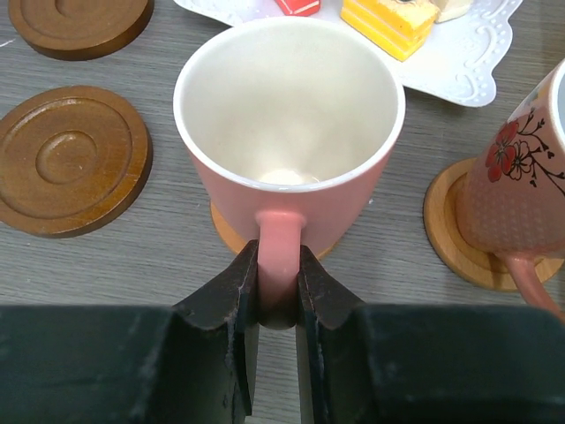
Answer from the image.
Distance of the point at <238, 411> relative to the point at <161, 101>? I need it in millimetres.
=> That's roughly 228 mm.
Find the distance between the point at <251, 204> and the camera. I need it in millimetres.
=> 115 mm or so.
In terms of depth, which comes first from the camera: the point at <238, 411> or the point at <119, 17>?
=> Looks like the point at <238, 411>.
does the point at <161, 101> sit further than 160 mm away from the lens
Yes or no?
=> yes
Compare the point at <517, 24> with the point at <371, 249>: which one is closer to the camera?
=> The point at <371, 249> is the nearer one.
